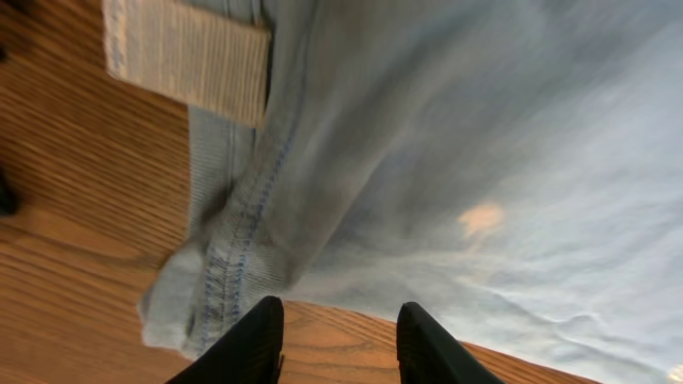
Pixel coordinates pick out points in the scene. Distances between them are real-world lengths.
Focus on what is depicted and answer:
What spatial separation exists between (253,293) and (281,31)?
96 mm

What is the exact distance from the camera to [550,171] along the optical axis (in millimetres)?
109

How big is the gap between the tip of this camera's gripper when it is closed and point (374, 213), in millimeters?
38

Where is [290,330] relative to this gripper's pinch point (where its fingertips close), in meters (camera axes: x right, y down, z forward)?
(-0.022, 0.027, 0.057)

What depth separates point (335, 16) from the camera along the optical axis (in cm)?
9.2

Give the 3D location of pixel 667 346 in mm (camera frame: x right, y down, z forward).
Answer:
(131, 62, 139)

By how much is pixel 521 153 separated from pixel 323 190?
0.209 ft

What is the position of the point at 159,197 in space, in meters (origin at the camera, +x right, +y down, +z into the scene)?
(-0.066, 0.002, 0.124)

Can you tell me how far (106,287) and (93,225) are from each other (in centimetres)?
3.3

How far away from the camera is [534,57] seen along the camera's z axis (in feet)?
0.306

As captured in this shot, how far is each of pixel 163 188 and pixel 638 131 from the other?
152 mm

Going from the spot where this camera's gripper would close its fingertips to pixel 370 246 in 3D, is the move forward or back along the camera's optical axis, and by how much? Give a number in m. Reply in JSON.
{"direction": "forward", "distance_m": 0.032}

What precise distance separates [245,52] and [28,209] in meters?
0.108

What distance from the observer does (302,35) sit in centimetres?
9.5

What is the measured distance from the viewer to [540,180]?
111mm

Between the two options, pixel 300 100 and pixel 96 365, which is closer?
pixel 300 100

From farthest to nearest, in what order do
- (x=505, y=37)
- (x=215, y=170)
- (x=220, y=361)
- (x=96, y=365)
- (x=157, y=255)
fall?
(x=96, y=365) → (x=157, y=255) → (x=215, y=170) → (x=505, y=37) → (x=220, y=361)

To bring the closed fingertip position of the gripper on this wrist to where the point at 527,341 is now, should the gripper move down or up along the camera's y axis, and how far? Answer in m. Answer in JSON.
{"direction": "down", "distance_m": 0.029}

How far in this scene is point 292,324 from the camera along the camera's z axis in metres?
0.150

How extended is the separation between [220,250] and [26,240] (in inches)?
3.26

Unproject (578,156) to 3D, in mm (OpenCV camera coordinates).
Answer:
(73, -11, 106)

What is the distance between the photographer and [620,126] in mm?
100

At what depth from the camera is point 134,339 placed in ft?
0.536

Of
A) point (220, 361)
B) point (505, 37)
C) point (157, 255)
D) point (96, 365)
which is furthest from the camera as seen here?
point (96, 365)

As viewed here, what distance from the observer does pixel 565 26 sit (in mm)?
89

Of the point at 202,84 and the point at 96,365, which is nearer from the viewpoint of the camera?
the point at 202,84

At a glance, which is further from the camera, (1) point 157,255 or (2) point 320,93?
(1) point 157,255
